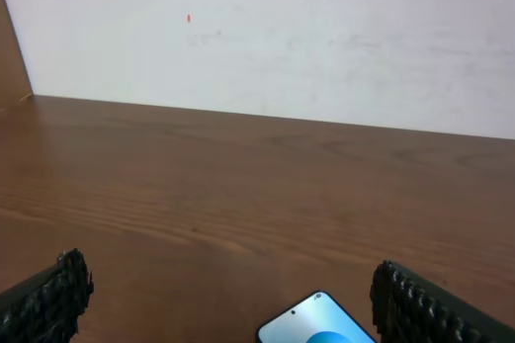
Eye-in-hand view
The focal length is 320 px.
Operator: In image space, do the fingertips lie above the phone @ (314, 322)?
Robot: Yes.
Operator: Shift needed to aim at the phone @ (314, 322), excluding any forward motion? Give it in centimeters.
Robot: 6.6 centimeters right and 14.8 centimeters down in the gripper's frame.
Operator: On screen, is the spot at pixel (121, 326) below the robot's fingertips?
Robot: Yes.
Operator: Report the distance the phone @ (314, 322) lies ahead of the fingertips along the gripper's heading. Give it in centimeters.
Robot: 10.0 centimeters along the approach axis.
